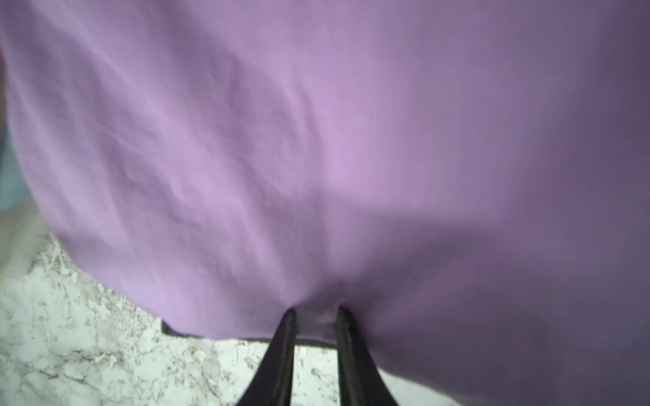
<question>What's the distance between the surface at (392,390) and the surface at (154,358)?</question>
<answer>They're about 16.5 cm apart.</answer>
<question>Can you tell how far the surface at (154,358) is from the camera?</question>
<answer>It's about 16.5 cm away.</answer>
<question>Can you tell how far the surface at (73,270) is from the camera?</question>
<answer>About 19.3 cm from the camera.</answer>
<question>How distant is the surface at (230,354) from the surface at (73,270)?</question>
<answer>Straight line: 16.4 cm.</answer>
